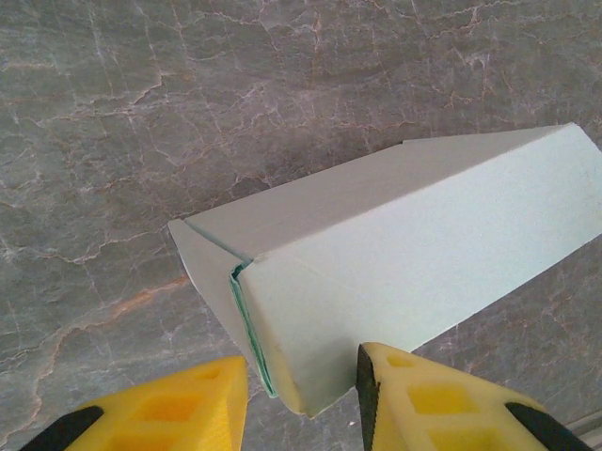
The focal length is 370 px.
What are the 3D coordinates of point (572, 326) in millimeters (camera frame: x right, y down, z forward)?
(279, 101, 370)

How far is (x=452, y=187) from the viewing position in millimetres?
115

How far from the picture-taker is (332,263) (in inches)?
3.79

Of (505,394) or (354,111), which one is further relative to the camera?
(354,111)

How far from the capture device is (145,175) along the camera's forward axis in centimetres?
17.2

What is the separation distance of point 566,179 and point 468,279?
6.0 centimetres

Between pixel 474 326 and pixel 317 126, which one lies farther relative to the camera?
pixel 474 326

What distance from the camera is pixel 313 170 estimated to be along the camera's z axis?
0.693 ft

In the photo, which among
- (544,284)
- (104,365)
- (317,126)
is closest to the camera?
(104,365)

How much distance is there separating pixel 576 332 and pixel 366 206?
15.48 inches

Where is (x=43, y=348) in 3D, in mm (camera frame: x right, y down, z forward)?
(-114, 55, 165)

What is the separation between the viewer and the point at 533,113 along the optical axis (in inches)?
11.45

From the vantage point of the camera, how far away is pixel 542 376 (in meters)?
0.359

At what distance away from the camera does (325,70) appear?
0.205m

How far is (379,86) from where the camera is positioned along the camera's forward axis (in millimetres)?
222

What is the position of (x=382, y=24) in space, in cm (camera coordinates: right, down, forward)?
(5.1, -11.9, 21.6)

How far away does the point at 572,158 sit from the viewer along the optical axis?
13.7 cm

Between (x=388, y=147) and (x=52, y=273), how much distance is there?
192mm

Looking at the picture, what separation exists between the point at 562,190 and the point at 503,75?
0.178 meters

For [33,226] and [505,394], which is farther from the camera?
[33,226]

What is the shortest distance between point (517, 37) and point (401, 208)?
24.9 centimetres

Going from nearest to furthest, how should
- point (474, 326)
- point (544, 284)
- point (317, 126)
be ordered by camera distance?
point (317, 126) < point (474, 326) < point (544, 284)

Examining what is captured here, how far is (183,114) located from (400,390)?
0.155 meters
